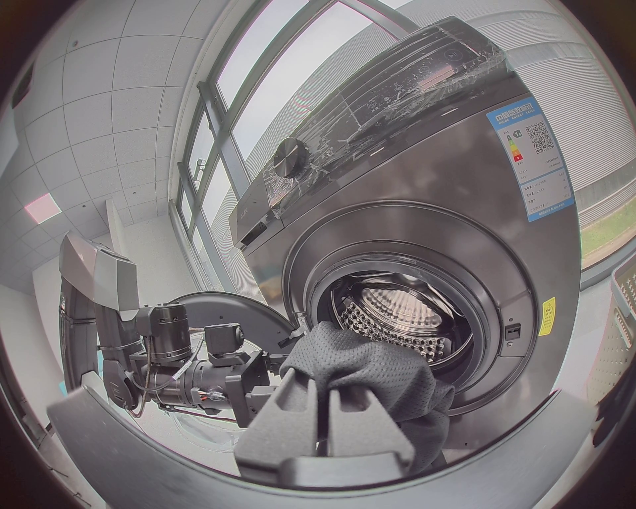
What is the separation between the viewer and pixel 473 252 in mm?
146

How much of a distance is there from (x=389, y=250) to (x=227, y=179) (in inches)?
74.08

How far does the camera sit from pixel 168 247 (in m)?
2.841

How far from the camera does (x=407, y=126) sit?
13.5 centimetres

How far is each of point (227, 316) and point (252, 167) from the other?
4.423 feet

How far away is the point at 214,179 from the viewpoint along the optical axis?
5.804 feet

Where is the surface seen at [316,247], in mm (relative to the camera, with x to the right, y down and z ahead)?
(-4, -11, 278)

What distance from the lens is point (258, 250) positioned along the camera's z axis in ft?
1.232

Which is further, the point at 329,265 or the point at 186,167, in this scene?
the point at 186,167

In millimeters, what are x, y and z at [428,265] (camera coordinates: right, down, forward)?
(128, 13, 182)

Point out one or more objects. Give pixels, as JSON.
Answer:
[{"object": "garment", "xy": [370, 366]}]

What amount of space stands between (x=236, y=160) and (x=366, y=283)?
1487mm

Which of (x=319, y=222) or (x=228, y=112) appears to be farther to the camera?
(x=228, y=112)

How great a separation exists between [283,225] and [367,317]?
1.538 ft

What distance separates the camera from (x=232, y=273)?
7.379 feet

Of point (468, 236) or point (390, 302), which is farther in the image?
point (390, 302)

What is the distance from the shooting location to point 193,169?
2.091m

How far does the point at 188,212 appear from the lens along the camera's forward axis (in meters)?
2.739
